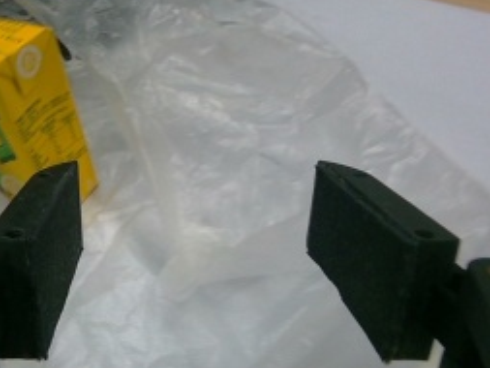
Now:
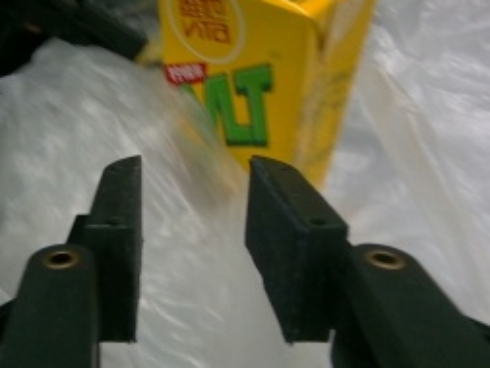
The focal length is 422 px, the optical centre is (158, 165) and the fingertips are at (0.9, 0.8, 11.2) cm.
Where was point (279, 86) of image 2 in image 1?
[0, 115]
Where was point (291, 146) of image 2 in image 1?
[27, 155]
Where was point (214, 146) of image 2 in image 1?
out of view
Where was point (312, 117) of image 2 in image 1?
[44, 131]
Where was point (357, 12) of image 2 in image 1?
[39, 58]
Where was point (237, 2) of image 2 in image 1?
out of view
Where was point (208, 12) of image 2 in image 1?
out of view
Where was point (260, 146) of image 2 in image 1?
[13, 159]
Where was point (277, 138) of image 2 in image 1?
[18, 151]
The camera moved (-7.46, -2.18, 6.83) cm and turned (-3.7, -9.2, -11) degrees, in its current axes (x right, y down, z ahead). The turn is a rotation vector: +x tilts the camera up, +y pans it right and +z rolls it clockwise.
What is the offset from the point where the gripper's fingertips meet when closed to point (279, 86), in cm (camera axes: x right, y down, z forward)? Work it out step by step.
Match in image 1: (0, 115)
Lens distortion: small
Corrected for the turn = (0, 115) rotated by (3.7, 9.2, 11) degrees = (86, 68)
Disparity in x = 86 - 279 = -193 px
Pixels from centre = 86 - 158 = -72 px
Depth = (focal length * move right - pixels from centre * move ahead) / disparity = (422 * (-7.46) - (-72) * 6.83) / (-193) = (-3148.12 - (-491.76)) / (-193) = -2656.36 / (-193) = 13.8 cm
Right of the camera = (x - centre x) * depth / focal length = (279 - 158) * 13.8 / 422 = 4.0 cm
Down from the camera = (y - centre y) * depth / focal length = (86 - 165) * 13.8 / 422 = -2.6 cm
Offset = (right, down, depth) - fingertips = (4.0, -2.6, 13.8) - (0.9, 0.8, 11.2) = (3.1, -3.4, 2.6) cm
Is that point where the fingertips would close? no
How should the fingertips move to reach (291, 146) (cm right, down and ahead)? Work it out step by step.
Match in image 1: (27, 155)
Lens distortion: small
Corrected for the turn = (27, 155) rotated by (3.7, 9.2, 11) degrees = (104, 111)
Disparity in x = 104 - 291 = -187 px
Pixels from centre = 104 - 158 = -54 px
Depth = (focal length * move right - pixels from centre * move ahead) / disparity = (422 * (-7.46) - (-54) * 6.83) / (-187) = (-3148.12 - (-368.82)) / (-187) = -2779.3 / (-187) = 14.9 cm
Right of the camera = (x - centre x) * depth / focal length = (291 - 158) * 14.9 / 422 = 4.7 cm
Down from the camera = (y - centre y) * depth / focal length = (146 - 165) * 14.9 / 422 = -0.7 cm
Offset = (right, down, depth) - fingertips = (4.7, -0.7, 14.9) - (0.9, 0.8, 11.2) = (3.8, -1.5, 3.7) cm
Is that point where the fingertips would close? no
